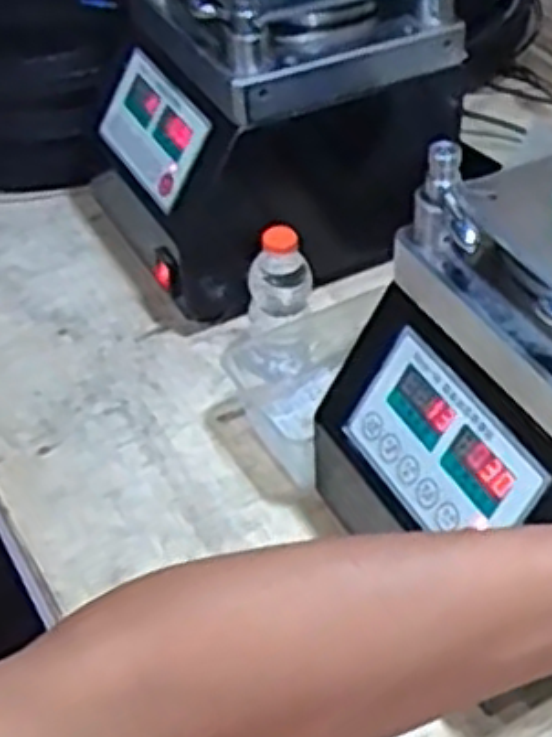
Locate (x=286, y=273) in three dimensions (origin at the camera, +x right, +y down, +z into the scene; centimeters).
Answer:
(0.9, -7.6, 88.8)

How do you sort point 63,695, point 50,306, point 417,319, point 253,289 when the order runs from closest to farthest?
point 63,695 → point 417,319 → point 253,289 → point 50,306

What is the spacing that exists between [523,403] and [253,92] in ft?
1.26

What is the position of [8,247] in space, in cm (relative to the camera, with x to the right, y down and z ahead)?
(-25.7, -11.9, 112.4)

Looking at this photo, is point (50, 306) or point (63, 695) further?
point (50, 306)

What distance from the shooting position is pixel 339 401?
770 mm

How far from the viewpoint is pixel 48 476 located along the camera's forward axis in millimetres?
889

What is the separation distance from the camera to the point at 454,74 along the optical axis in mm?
959

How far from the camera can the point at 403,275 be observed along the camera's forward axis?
71.3 centimetres

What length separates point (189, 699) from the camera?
1.161 ft

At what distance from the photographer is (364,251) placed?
3.510 feet

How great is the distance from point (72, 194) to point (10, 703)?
2.903 feet

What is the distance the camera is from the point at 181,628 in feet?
1.19

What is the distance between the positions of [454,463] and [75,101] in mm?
637

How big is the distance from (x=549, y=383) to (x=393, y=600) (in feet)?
0.84

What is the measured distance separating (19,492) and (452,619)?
1.843ft

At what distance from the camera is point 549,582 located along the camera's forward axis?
38.5 centimetres

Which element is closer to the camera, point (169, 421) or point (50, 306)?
point (169, 421)

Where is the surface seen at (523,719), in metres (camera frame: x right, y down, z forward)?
(0.159, 0.225, 0.698)

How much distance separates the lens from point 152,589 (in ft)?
1.24

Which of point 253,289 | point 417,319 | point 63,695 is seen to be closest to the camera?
point 63,695

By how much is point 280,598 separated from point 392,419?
353 mm

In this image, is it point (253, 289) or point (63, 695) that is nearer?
point (63, 695)
